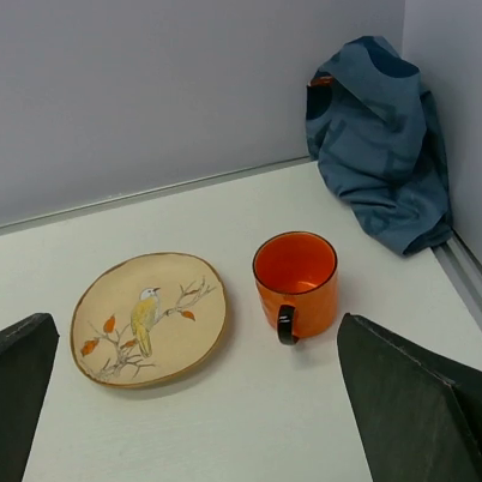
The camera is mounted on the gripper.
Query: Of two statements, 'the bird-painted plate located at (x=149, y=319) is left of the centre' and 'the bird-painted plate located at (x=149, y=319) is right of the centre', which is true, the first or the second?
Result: The first.
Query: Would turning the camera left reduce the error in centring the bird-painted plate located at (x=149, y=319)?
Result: Yes.
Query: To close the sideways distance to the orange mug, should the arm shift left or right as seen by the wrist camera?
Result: Right.
